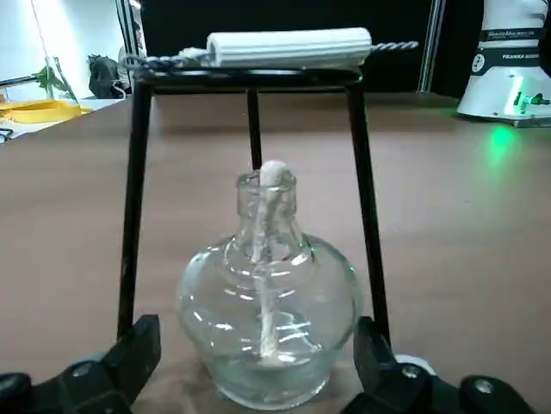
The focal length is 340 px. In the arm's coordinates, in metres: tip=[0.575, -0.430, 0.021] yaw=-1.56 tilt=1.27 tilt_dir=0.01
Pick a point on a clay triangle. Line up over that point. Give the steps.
Clay triangle: at (289, 47)
Spot straight below the gripper: (259, 320)
Error right in the picture ≈ 0.016 m
Error up in the picture ≈ -0.006 m (measured parallel to the ground, though from here the point appears above the landing spot)
Picture right, in the arm's axes = (cos(yaw), sin(yaw)) = (cos(-1.56), sin(-1.56)) = (0.011, -1.000)
Picture up, in the arm's axes = (-sin(yaw), cos(yaw)) = (1.000, 0.011)
Move = error right × picture right + error up × picture up = 0.016 × (0.011, -1.000) + (-0.006) × (1.000, 0.011) = (-0.006, -0.016) m
New position = tip + move = (0.575, -0.430) + (-0.006, -0.016) = (0.569, -0.446) m
Distance to move = √((-0.006)² + (-0.016)²) = 0.017 m
Lined up to begin with (within 0.02 m)? 0.017 < 0.02, so yes
